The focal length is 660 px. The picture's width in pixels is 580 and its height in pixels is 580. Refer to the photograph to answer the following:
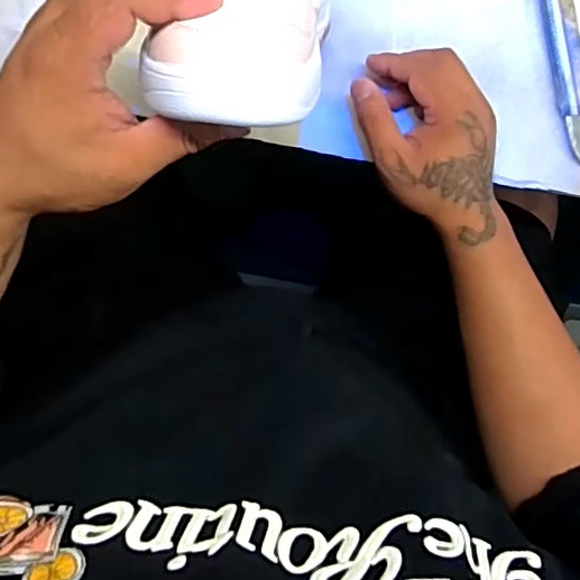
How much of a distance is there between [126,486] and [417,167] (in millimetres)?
269

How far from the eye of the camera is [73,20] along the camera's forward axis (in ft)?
0.92

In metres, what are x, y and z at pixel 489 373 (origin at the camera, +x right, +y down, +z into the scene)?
(0.145, 0.059, 0.468)

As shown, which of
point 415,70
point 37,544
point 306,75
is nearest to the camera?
point 37,544

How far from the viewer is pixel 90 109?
0.30 metres

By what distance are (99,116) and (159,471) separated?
16.7 cm

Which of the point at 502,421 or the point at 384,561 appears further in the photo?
the point at 502,421

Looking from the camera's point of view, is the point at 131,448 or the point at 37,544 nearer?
the point at 37,544

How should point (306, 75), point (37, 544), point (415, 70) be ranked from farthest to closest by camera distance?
1. point (415, 70)
2. point (306, 75)
3. point (37, 544)

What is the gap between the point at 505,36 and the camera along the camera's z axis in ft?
1.62

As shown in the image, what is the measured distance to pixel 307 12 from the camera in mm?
321

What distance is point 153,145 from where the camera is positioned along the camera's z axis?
32.4 cm

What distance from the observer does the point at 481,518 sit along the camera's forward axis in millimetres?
333

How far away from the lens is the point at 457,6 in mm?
493

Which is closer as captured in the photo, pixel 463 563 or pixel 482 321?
pixel 463 563

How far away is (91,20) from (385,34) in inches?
11.04

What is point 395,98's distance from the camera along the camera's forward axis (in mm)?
495

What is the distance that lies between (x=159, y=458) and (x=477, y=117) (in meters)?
0.29

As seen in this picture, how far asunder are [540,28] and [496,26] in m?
0.04

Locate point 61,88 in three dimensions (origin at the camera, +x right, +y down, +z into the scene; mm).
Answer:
(-98, -89, 293)

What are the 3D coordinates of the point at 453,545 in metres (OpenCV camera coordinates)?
(0.074, 0.112, 0.299)

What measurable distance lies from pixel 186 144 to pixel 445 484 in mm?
221

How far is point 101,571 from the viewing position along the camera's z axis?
26.7cm
